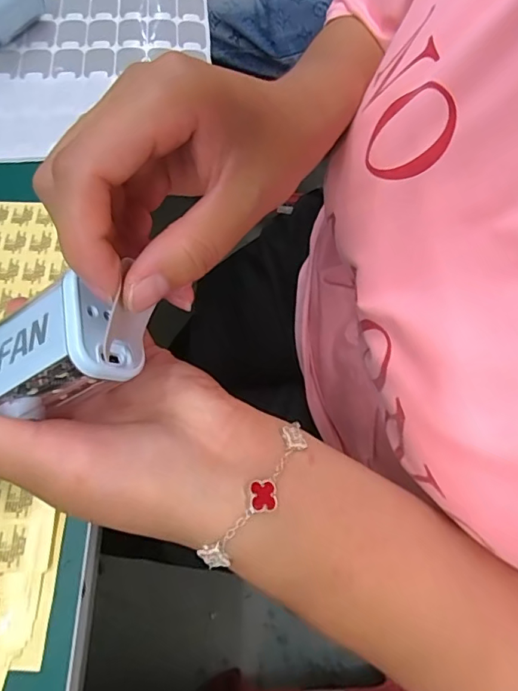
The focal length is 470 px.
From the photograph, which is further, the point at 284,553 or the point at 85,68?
the point at 85,68

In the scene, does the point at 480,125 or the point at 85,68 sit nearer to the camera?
the point at 480,125

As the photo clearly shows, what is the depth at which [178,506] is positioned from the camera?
0.161 meters

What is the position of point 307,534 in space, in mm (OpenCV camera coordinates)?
(15, 61, 177)

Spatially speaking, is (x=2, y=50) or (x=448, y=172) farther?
(x=2, y=50)

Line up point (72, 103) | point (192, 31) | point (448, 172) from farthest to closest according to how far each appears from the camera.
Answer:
1. point (192, 31)
2. point (72, 103)
3. point (448, 172)

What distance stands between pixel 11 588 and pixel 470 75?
0.316 meters

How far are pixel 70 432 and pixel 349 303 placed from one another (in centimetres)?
23.3

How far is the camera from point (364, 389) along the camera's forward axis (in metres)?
0.348

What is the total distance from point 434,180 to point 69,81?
30.8 centimetres

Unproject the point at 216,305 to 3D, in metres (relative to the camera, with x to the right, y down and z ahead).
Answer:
(-0.051, -0.050, 0.544)

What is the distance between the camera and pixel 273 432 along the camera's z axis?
0.189 metres

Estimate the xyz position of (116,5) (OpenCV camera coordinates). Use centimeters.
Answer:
(-12.9, -30.6, 37.0)

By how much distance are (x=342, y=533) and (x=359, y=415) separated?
0.593 feet

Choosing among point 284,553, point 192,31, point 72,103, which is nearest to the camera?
point 284,553

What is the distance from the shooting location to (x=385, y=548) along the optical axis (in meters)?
0.186

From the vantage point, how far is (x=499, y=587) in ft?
0.699

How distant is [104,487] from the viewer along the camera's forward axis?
0.519 ft

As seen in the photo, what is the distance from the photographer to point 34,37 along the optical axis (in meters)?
0.352

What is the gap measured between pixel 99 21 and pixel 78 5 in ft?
0.099

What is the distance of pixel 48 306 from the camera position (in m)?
0.155

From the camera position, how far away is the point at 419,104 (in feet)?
0.643

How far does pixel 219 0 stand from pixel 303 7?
124 millimetres
